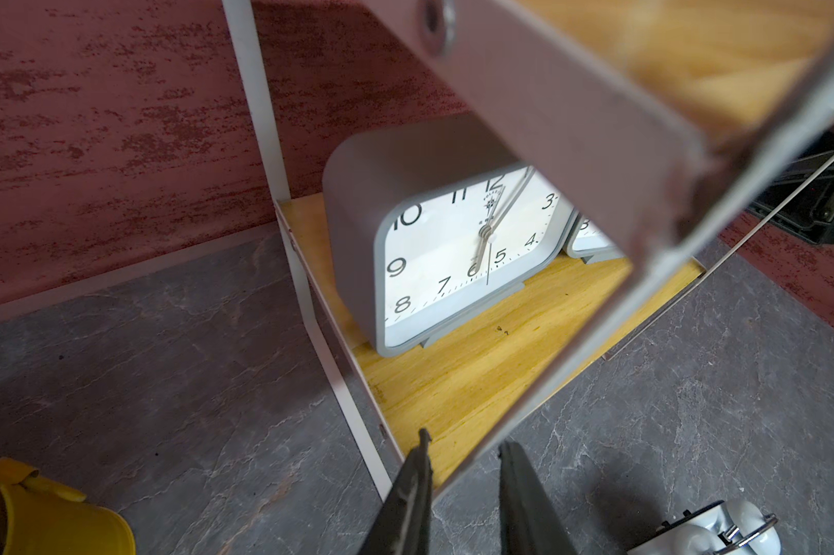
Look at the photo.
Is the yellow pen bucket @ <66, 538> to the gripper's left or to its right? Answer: left
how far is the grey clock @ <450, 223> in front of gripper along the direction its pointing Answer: 86 mm
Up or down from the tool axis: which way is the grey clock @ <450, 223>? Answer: up
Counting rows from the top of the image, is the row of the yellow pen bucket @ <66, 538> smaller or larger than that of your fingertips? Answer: larger
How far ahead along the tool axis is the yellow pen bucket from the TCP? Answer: 41 mm
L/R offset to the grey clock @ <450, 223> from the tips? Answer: left by 7 mm
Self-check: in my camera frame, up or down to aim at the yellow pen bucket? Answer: down
